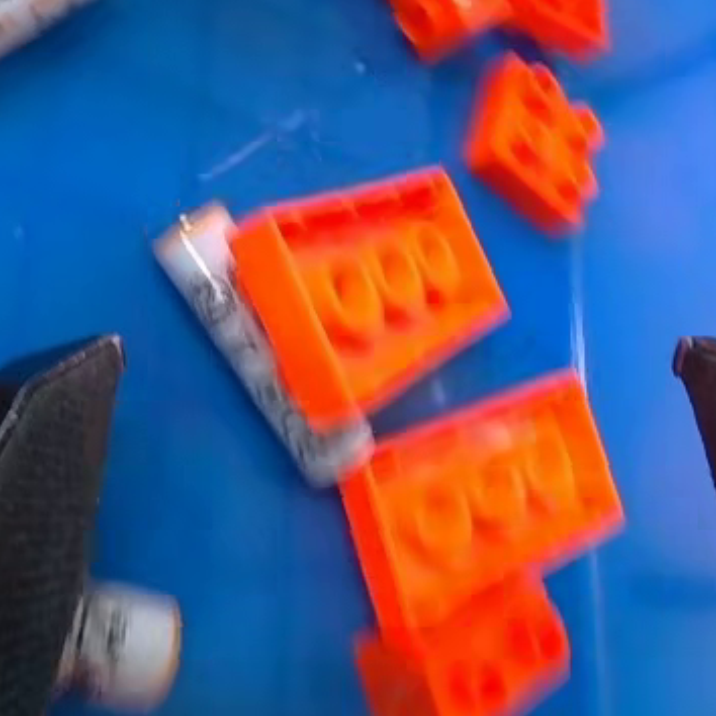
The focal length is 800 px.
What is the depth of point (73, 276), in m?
0.131
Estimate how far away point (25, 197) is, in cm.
13.1
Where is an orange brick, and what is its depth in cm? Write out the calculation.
Pixel: (373, 284)
Opposite edges: (323, 194), (416, 379)
Size in pixels = sqrt((416 - 323)^2 + (379 - 194)^2) = 207 px
True size: about 3.4 cm
Distance = focal length * true size / size in pixels = 800 * 3.4 / 207 = 13.1 cm
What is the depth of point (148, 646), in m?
0.106
